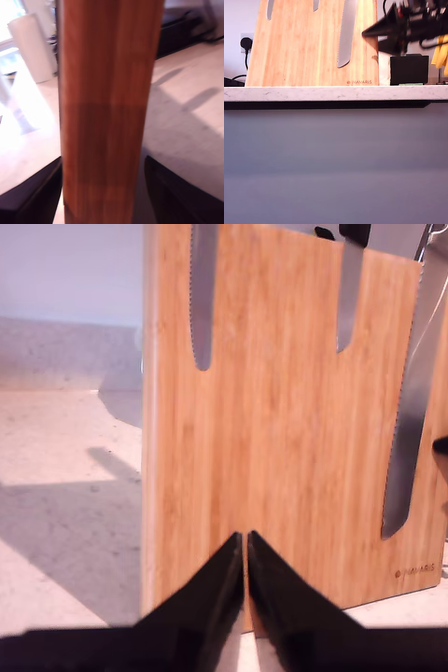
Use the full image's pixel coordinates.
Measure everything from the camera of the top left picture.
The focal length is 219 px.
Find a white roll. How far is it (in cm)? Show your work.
Pixel: (35, 48)
Edge pixels: (21, 54), (47, 42)
Apparent size = √((47 − 21)² + (54 − 42)²) = 29 px
Actual size ≈ 9.9 cm
Depth = focal length × actual size / apparent size = 219 × 9.9 / 29 = 74.8 cm
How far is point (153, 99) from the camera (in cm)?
44.8
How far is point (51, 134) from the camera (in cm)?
44.5
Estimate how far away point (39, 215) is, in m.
0.093
